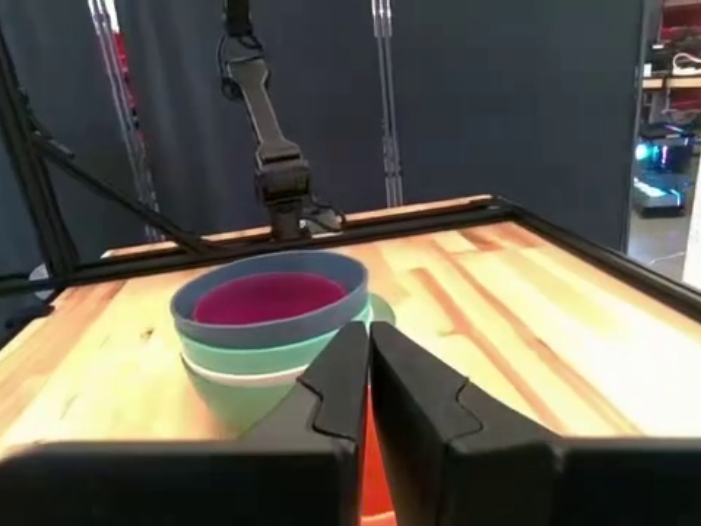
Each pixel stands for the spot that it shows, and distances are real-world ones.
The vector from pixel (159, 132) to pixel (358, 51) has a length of 0.70 meters.
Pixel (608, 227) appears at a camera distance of 1.84 meters.
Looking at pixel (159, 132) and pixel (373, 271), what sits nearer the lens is pixel (373, 271).
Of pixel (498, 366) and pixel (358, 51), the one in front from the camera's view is pixel (498, 366).
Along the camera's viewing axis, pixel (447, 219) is 0.81 meters out.
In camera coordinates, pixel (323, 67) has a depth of 1.52 meters.
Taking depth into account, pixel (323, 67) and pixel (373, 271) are 1.08 meters apart.
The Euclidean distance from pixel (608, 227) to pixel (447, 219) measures 1.31 meters.
